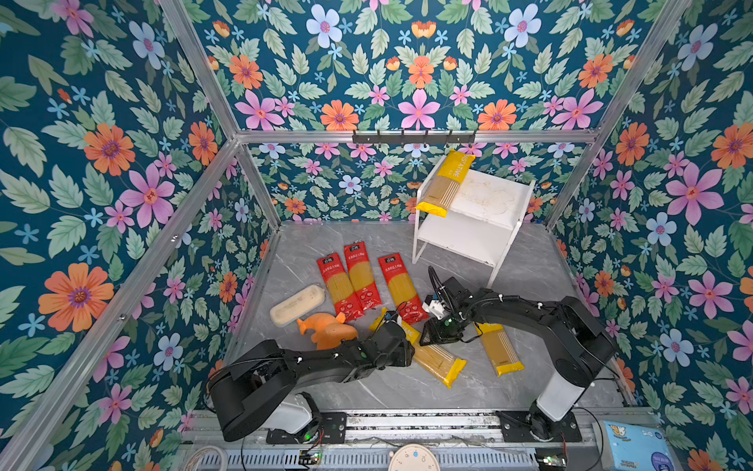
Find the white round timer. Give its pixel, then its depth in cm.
(414, 457), 69.6 cm
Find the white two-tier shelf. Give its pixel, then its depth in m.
(486, 212), 0.800 m
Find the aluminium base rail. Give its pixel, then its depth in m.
(387, 421), 0.770 m
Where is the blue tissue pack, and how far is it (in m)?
(633, 447), 0.682 m
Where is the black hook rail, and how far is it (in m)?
(426, 139), 0.942 m
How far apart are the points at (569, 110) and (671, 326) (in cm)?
67.1
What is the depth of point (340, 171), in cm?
107.6
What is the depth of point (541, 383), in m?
0.836
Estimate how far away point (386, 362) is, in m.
0.730
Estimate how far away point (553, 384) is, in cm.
58.2
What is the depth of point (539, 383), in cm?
83.8
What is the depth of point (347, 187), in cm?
113.8
